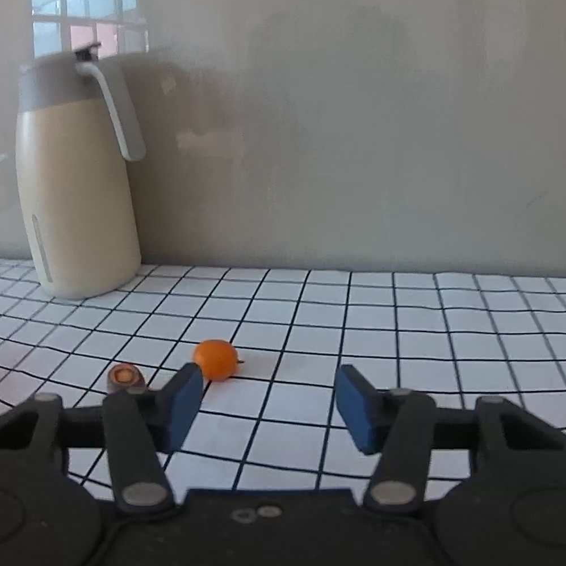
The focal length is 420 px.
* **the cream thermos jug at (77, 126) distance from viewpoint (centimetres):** 38.6
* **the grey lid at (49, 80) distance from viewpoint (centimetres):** 35.9
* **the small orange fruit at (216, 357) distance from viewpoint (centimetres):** 30.8
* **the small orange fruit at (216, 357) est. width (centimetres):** 3.4
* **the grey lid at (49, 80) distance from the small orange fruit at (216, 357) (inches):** 12.8
